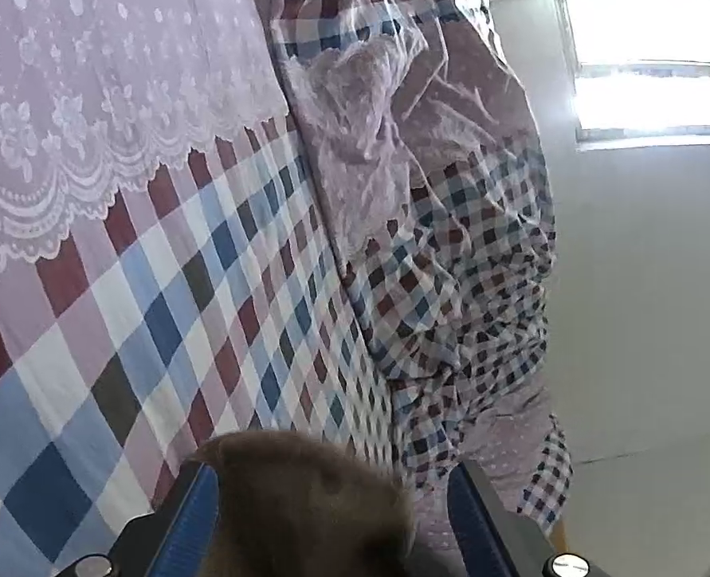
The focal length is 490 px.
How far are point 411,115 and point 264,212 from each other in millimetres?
385

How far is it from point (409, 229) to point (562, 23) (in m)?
0.869

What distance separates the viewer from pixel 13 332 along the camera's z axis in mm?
106

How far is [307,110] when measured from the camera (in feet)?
1.481

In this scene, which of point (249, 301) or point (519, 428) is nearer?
point (249, 301)

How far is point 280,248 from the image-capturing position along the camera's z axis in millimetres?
376

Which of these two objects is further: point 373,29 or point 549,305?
point 549,305

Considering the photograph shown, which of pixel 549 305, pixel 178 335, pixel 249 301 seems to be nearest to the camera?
pixel 178 335

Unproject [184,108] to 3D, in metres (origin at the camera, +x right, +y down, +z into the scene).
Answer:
(-0.094, -0.103, 0.252)

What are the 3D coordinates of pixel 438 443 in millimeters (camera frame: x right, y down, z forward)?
(146, 262, 803)

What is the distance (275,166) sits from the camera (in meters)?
0.391

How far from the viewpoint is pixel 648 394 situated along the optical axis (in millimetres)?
1482

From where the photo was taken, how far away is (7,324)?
10.4cm

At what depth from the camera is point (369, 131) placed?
0.519m

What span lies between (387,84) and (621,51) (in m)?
1.024

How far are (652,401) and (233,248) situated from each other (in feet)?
5.611

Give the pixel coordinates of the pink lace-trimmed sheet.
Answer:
(60,31)

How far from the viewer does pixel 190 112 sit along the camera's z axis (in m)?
0.260
